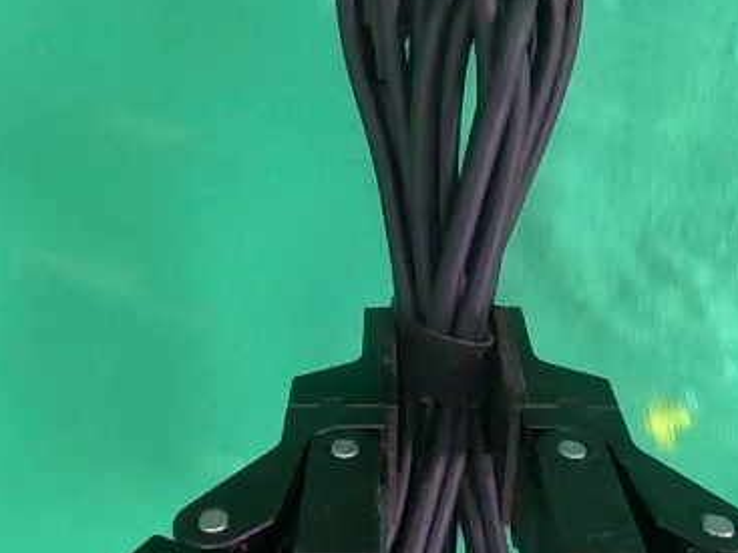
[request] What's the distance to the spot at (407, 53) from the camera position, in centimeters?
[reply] Around 15 centimeters.
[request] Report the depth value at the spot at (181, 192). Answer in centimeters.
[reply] It's about 22 centimeters away.
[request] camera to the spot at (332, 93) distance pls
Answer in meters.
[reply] The depth is 0.21 meters.
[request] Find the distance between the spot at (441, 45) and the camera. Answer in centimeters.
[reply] The spot at (441, 45) sits about 14 centimeters away.
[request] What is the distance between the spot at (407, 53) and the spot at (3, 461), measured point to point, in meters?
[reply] roughly 0.16 meters
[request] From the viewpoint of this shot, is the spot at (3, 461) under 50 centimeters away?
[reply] Yep.
